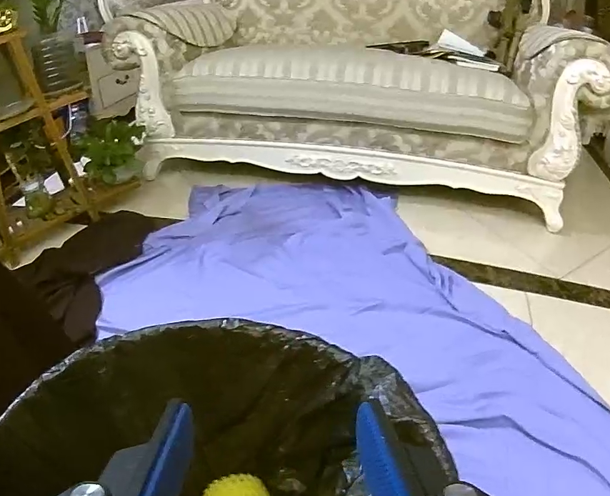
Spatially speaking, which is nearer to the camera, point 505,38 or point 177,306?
point 177,306

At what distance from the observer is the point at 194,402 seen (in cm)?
28.9

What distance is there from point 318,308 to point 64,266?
2.680 ft

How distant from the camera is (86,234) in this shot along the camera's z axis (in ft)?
4.621

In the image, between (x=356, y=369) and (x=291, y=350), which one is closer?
(x=356, y=369)

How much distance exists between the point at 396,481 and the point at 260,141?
1.551 m

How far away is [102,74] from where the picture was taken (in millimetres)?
2150

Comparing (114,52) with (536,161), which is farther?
(114,52)

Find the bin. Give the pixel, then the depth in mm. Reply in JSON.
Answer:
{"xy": [46, 413], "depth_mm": 228}

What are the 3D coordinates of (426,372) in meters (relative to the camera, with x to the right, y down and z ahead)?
(0.271, 0.267, 0.915)

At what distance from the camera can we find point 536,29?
1.349m

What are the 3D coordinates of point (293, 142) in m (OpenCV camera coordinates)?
(-0.036, -0.373, 1.530)

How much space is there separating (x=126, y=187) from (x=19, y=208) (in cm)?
41.6

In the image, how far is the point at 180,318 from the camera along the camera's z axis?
106.2 centimetres

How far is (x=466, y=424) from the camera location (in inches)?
31.52

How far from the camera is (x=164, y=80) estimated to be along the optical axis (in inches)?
59.55

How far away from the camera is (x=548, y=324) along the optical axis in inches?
41.12

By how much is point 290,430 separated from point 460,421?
0.657 meters
